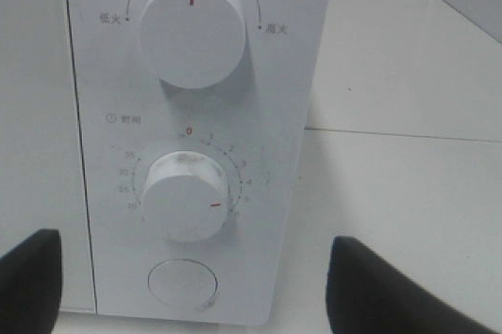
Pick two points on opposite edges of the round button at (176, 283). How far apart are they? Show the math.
True size ≈ 3.6 cm
Edges: (149, 279), (217, 289)
Size in pixels = √((217 - 149)² + (289 - 279)²) = 69 px
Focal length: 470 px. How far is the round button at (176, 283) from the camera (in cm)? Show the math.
Distance from the camera = focal length × true size / size in pixels = 470 × 3.6 / 69 = 24.5 cm
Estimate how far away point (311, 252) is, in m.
0.33
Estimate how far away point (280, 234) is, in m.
0.23
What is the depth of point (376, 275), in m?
0.10
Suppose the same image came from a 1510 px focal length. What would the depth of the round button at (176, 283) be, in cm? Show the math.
Distance from the camera = focal length × true size / size in pixels = 1510 × 3.6 / 69 = 78.8 cm
